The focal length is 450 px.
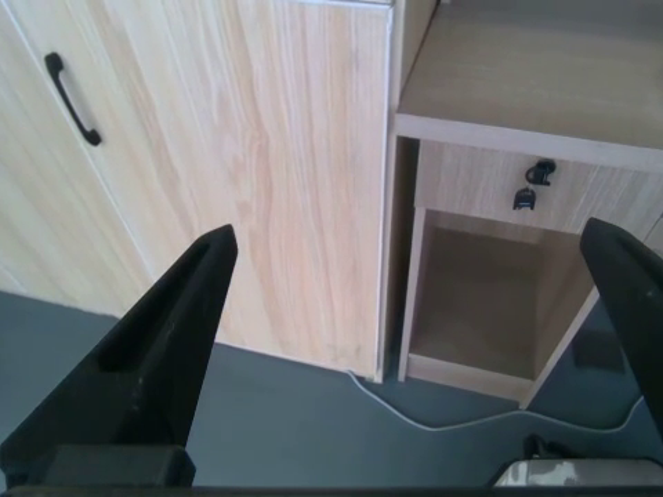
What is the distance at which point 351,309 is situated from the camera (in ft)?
2.657

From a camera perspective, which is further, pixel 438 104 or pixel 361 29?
pixel 438 104

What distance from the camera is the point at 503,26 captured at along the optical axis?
64.8 cm

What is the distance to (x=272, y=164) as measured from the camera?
24.04 inches

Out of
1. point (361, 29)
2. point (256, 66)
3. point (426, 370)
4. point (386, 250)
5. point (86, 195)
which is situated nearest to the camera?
point (361, 29)

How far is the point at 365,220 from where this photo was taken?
64.0cm

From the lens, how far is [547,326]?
0.864 m

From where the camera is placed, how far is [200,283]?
4.36 inches

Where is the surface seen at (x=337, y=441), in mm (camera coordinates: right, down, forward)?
(15, 417, 974)

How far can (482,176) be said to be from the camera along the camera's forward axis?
547 millimetres

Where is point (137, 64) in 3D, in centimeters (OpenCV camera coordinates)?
(-22.7, -21.7, 55.6)

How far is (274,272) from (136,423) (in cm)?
70.8

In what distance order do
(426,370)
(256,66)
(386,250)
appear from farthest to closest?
(426,370), (386,250), (256,66)

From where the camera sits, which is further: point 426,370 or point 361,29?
point 426,370

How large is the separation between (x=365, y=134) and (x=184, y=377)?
473 millimetres

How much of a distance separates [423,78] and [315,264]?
12.96 inches

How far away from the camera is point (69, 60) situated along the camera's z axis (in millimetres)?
580

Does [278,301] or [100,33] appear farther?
[278,301]

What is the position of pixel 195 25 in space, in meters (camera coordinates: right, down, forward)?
(-0.144, -0.238, 0.500)

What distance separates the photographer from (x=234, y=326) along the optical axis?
962 mm

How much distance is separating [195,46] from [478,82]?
0.333 metres

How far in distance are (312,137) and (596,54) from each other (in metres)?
0.400

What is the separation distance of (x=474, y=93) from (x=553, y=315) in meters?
0.514
